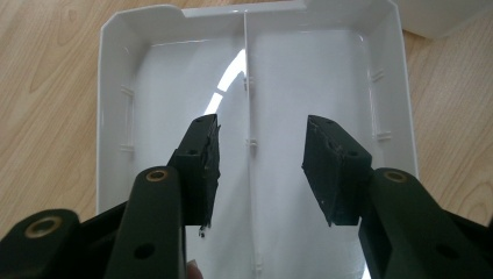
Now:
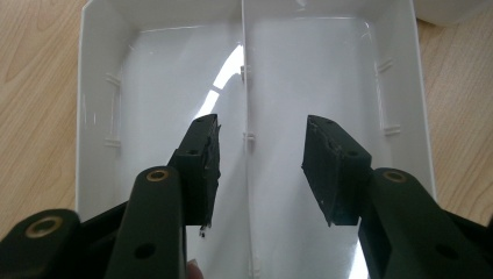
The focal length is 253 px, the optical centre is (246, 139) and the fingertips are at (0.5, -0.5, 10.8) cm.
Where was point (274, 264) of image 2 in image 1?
[277, 264]
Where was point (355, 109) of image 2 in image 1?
[350, 115]
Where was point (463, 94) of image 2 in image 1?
[451, 102]
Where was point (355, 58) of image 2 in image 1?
[350, 68]
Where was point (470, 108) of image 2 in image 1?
[458, 115]
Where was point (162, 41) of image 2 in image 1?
[171, 54]
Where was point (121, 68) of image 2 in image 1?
[134, 79]
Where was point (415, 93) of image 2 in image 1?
[405, 101]
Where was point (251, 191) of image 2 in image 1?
[254, 193]
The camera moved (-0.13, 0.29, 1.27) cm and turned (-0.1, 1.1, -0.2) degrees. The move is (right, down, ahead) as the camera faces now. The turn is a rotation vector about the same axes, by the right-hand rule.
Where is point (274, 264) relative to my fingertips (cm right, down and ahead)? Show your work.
In image 1: (277, 264)
Lens distortion: small
Without the rotation = (277, 264) rotated by (0.1, -1.1, 0.2) degrees = (272, 263)
Shift in x = 272 - 274 = -2 px, too small to triangulate
Estimated depth ≈ 14.3 cm
Right of the camera = (x - centre x) × depth / focal length = (274 - 246) × 14.3 / 253 = 1.6 cm
Down from the camera = (y - centre y) × depth / focal length = (264 - 139) × 14.3 / 253 = 7.1 cm
From the fingertips = (right, down, depth) - fingertips = (1.6, 7.1, 14.3) - (0.5, -0.5, 10.8) = (1.1, 7.6, 3.5) cm
If I closed now, would that point be between the fingertips? no
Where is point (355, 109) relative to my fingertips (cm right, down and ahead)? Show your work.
In image 1: (350, 115)
Lens distortion: small
Without the rotation = (350, 115) rotated by (0.1, -1.1, 0.2) degrees = (344, 115)
Shift in x = 344 - 355 = -11 px
Pixels from centre = 344 - 246 = 98 px
Depth = (focal length × move right - pixels from centre × move ahead) / shift = (253 × (-0.13) - 98 × 1.27) / (-11) = (-32.89 - 124.46) / (-11) = -157.35 / (-11) = 14.3 cm
Right of the camera = (x - centre x) × depth / focal length = (355 - 246) × 14.3 / 253 = 6.2 cm
Down from the camera = (y - centre y) × depth / focal length = (109 - 139) × 14.3 / 253 = -1.7 cm
From the fingertips = (right, down, depth) - fingertips = (6.2, -1.7, 14.3) - (0.5, -0.5, 10.8) = (5.7, -1.2, 3.5) cm
If I closed now, would that point be between the fingertips? no
